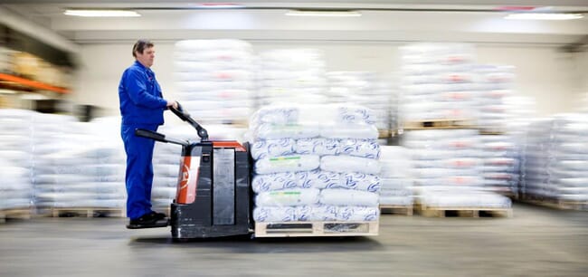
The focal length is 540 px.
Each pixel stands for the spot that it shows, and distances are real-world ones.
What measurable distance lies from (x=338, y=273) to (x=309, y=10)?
6787 millimetres

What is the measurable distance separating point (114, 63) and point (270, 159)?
7753 mm

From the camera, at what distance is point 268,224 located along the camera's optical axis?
443 cm

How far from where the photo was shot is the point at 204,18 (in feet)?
32.0

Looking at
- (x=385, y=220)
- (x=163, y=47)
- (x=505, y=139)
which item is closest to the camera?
(x=385, y=220)

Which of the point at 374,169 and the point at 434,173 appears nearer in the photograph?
the point at 374,169

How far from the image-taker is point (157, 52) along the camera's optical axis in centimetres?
1102

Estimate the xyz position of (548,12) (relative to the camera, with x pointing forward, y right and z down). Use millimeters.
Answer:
(9367, 4450, -2205)

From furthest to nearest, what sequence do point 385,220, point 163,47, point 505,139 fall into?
point 163,47 → point 505,139 → point 385,220

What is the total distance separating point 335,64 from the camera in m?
11.1

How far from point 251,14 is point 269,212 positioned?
616 cm

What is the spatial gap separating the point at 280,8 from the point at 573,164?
17.1 ft

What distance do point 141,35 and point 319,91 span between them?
5.09m

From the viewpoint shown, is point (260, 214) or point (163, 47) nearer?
point (260, 214)

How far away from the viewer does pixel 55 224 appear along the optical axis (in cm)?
563

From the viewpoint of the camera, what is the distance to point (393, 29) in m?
10.1

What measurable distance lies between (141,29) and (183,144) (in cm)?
619

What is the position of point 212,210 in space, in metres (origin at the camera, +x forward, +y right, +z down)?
(4.32, -0.66, 0.58)

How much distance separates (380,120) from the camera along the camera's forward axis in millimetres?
7656

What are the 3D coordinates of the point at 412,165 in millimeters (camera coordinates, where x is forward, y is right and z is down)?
(6664, 1468, 332)

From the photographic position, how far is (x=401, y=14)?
9844 mm

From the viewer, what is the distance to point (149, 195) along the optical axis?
15.8 feet

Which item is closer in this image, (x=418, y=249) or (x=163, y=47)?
(x=418, y=249)
